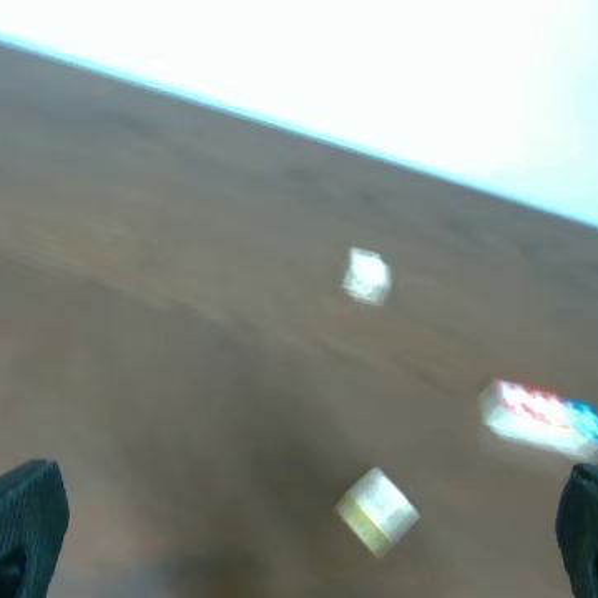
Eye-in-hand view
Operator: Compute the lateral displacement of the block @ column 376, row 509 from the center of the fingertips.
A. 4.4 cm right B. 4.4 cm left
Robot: A. 4.4 cm right
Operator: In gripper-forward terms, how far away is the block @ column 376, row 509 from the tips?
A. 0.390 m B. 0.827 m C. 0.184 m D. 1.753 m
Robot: C. 0.184 m
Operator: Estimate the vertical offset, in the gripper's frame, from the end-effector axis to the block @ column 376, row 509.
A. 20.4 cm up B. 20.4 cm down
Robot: B. 20.4 cm down
